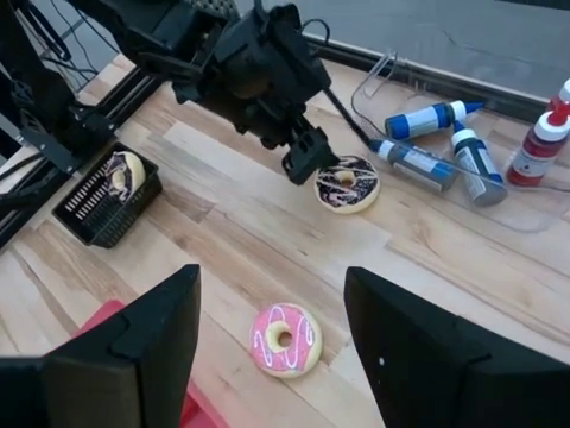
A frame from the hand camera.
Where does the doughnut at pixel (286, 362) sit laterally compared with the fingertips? right 4.1 centimeters
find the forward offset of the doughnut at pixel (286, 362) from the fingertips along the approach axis ~23.8 centimeters
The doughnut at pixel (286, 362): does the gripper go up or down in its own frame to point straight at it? down
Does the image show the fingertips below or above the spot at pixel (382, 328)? above
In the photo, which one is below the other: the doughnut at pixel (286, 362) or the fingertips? the doughnut at pixel (286, 362)
